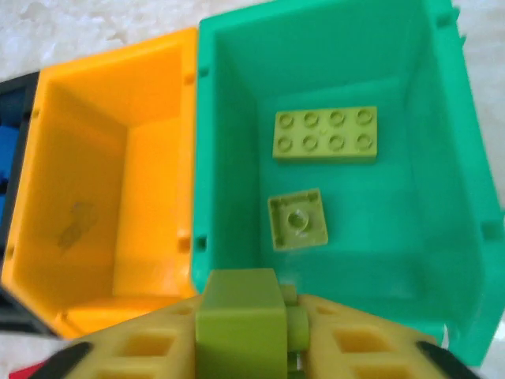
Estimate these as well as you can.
Q: Of the green bin near 442,197 and the lime green lego near 241,324, which is farther away from the fingertips on the gripper?
A: green bin
Q: keeping the gripper still, which horizontal direction in the frame should the orange-yellow bin near 158,181 go to line up with it?
A: right
Q: Seen from the camera, does the lime green lego near 241,324 have to move closer or farther to get over to the orange-yellow bin near 158,181?
A: farther
